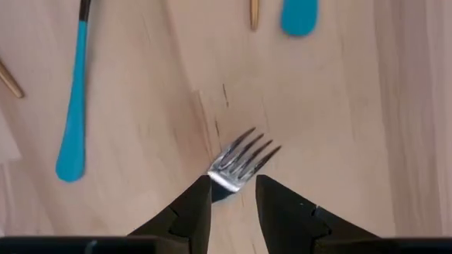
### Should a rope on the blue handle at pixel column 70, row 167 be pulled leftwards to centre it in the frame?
No.

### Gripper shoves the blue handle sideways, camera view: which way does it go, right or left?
Left.

